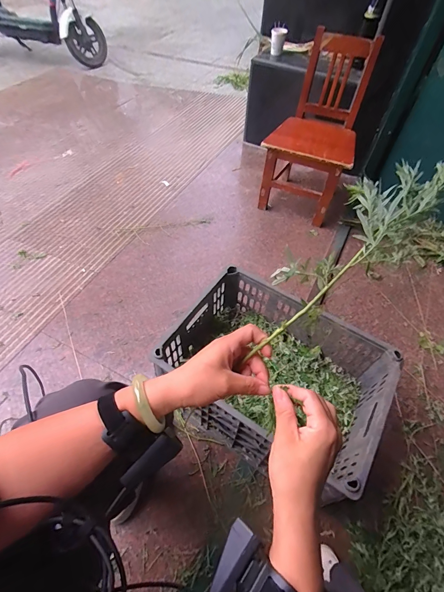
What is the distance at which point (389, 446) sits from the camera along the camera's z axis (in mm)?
785

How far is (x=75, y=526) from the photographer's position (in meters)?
0.302

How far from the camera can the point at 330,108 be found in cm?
113.7

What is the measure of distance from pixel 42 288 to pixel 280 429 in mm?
1063

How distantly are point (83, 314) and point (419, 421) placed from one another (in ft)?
3.302

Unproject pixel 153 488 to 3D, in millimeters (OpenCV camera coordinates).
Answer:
(-156, 437, 718)

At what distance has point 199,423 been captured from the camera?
0.789 m

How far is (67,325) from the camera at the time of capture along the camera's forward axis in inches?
38.65

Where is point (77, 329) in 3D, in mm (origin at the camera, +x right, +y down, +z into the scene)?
(-444, 102, 972)

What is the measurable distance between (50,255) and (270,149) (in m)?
0.904

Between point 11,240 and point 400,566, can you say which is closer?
point 400,566

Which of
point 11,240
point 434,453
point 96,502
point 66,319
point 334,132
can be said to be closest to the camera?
point 96,502

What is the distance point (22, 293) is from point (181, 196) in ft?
2.320

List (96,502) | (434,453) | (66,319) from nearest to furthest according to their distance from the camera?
(96,502) < (434,453) < (66,319)

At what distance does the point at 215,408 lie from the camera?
0.647m

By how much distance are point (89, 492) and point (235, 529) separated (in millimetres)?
153

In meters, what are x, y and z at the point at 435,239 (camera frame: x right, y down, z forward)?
(0.753, -0.199, 1.114)

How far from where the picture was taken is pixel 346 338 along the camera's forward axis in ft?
2.318

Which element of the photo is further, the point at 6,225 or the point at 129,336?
the point at 6,225

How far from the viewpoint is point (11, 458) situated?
307 mm

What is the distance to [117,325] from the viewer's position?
95.8cm

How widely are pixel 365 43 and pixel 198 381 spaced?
4.227ft

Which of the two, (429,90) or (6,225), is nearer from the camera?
(429,90)
